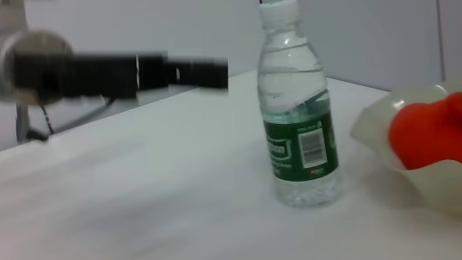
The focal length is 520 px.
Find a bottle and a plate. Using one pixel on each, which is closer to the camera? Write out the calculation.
Bottle: pixel (298, 119), depth ≈ 42.6 cm
Plate: pixel (376, 128), depth ≈ 47.9 cm
Compare the depths: 42.6 < 47.9
Answer: bottle
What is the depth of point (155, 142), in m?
0.694
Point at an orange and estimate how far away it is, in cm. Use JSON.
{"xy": [440, 133], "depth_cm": 43.1}
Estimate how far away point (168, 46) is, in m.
0.880
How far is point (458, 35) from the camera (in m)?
0.568
